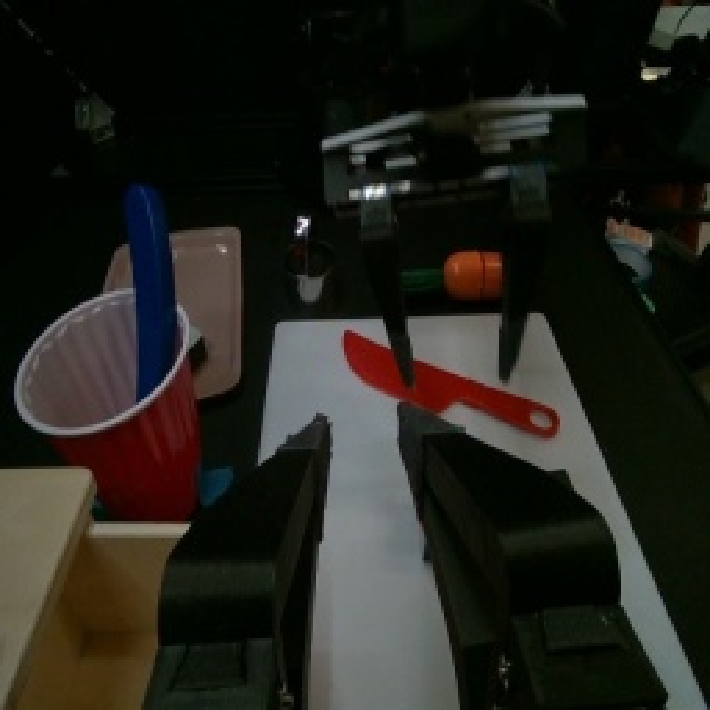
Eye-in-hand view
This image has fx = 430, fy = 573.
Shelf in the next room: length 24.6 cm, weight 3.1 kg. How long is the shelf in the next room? 24.6 cm
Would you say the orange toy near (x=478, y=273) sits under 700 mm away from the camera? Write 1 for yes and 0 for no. 1
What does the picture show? Dark gripper fingers reach over a white board with a red knife on it, beside a red cup holding a blue-handled object.
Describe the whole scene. A dimly lit dark table holds a white board with a red knife lying on it, and two pairs of dark gripper fingers are above the board. To the left are a red cup with a blue object in it, a pinkish tray and part of a light wooden box. An orange carrot-like object with a green top lies beyond the board.
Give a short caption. Robot grippers over a red knife
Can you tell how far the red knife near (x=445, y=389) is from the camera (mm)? Around 347 mm
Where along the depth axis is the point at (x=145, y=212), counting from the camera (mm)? Around 248 mm
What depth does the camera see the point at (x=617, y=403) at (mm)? Around 338 mm
